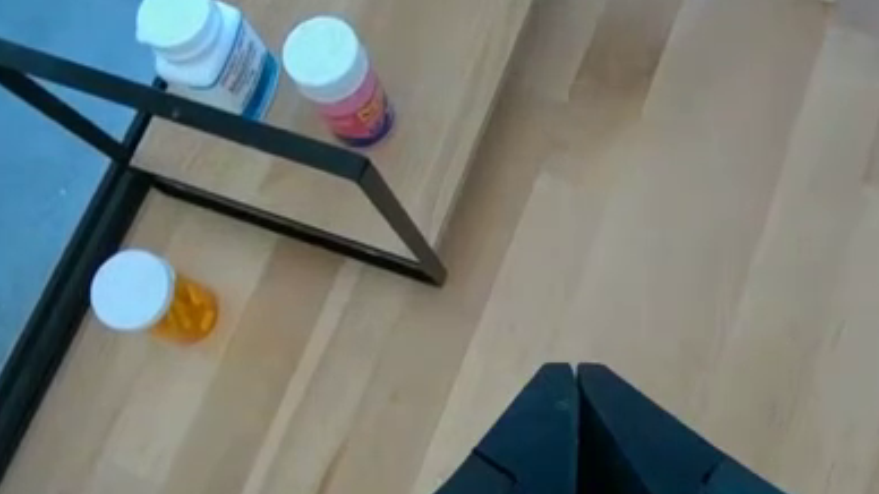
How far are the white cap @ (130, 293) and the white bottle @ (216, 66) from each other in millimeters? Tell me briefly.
About 132 mm, straight-line.
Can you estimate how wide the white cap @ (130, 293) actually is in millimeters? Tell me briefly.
The white cap @ (130, 293): about 46 mm.
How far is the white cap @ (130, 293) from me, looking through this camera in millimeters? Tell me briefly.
Approximately 399 mm.
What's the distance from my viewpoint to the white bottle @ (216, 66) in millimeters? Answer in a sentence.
That's 382 mm.
